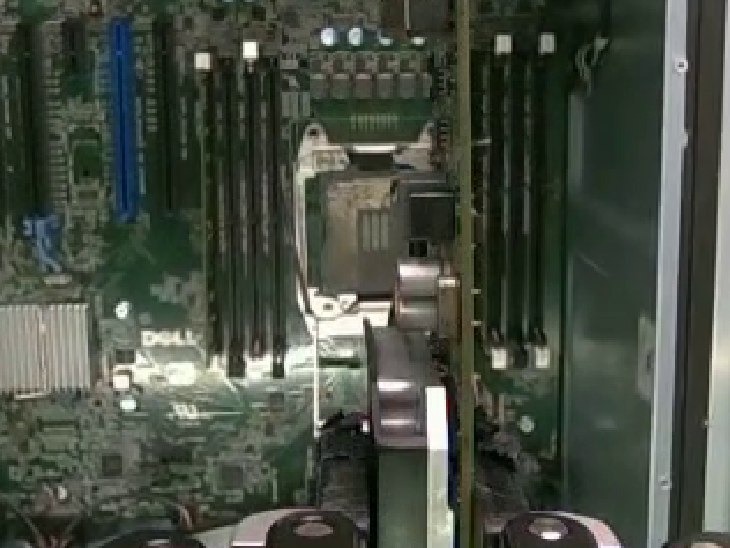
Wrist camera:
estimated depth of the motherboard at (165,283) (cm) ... 43.7
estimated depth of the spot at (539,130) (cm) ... 42.7
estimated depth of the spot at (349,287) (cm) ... 44.0
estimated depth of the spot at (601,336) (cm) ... 39.5
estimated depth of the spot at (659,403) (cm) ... 30.4
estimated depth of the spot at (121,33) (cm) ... 40.5
